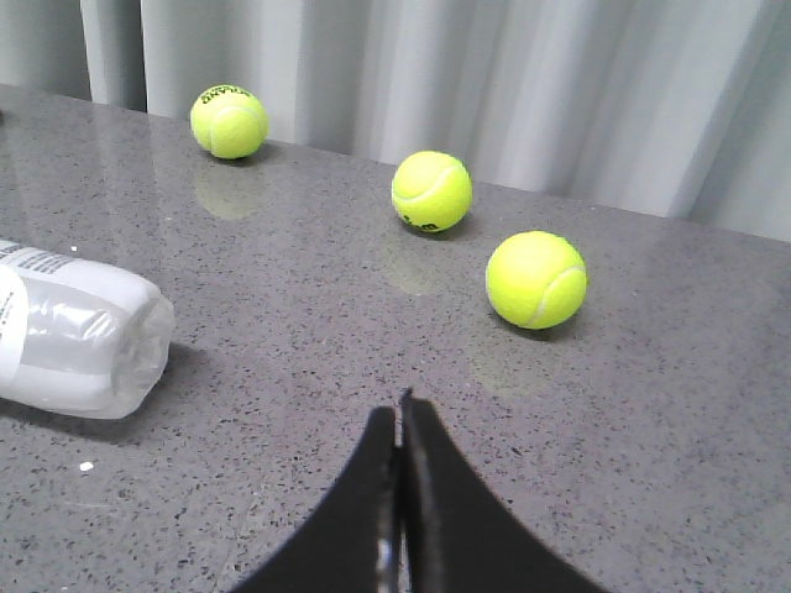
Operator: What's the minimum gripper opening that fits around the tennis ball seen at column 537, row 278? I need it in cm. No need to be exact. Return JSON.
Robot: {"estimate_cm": 6}
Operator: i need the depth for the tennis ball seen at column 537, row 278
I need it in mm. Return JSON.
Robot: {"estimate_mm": 391}
